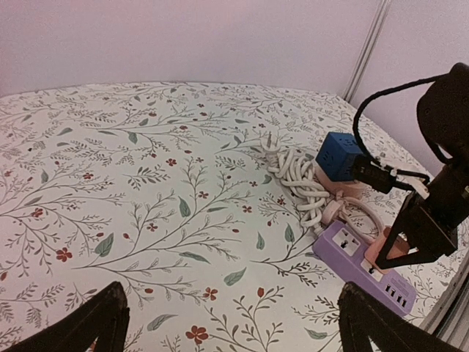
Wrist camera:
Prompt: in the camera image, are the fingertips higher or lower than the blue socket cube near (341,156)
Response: The fingertips are lower in the camera image.

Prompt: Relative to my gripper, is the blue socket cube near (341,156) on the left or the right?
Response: I'm going with right.

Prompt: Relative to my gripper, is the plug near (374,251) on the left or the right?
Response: I'm going with right.

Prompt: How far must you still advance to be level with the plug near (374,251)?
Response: That'd be 13.3 cm.

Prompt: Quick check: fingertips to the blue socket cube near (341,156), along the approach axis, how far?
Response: 27.0 cm from the fingertips.

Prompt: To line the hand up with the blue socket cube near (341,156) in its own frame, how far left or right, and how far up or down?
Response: Move the gripper 16.3 cm right and 4.0 cm down.

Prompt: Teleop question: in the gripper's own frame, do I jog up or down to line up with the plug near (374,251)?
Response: In the gripper frame, pointing straight at the plug near (374,251) requires the gripper to move down.

